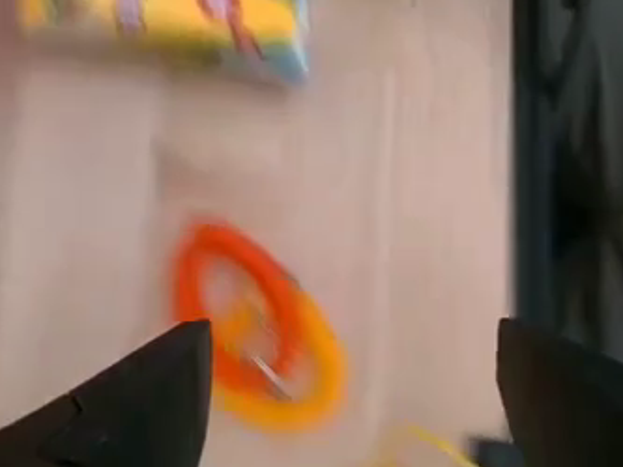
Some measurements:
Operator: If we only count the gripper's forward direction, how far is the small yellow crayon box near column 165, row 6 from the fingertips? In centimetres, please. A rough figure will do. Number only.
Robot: 11
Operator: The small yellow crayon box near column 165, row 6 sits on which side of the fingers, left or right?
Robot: left
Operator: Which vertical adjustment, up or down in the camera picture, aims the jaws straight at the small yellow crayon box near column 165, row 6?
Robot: up
